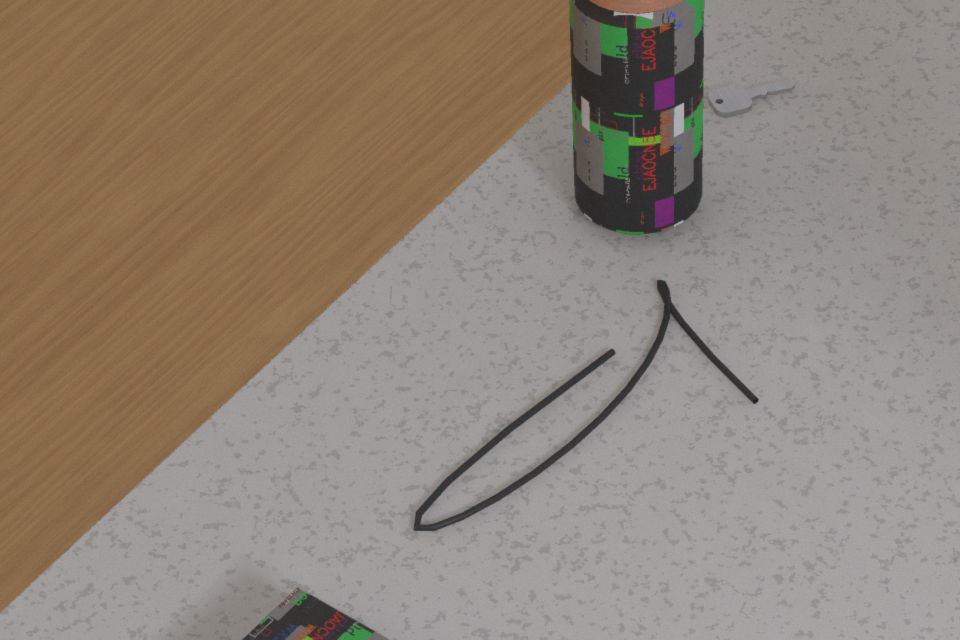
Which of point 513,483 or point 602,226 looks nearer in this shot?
point 513,483

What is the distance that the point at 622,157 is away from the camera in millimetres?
1437

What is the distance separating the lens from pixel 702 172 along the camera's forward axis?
147.7 centimetres

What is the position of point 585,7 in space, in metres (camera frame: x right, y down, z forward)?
(0.048, -0.142, 1.394)

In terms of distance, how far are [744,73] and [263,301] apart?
1.228 metres

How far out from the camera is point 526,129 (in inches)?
60.57

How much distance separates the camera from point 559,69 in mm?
2966

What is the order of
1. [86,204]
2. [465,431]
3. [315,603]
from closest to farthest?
[315,603] → [465,431] → [86,204]

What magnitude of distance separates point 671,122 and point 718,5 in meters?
0.197

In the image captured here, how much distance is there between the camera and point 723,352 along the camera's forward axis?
141.5 centimetres

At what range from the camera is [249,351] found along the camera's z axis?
2.696 meters

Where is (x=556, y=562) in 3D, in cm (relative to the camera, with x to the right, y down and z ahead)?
(3.3, 10.5, 132.5)

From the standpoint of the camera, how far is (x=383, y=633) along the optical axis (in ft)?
4.263

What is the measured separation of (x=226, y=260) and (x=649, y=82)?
1414 millimetres

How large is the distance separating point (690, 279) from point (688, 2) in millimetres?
139

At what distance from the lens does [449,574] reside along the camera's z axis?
1.322m

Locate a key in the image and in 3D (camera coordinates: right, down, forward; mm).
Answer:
(743,98), at (133, -111, 1544)

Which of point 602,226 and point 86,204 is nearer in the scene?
point 602,226
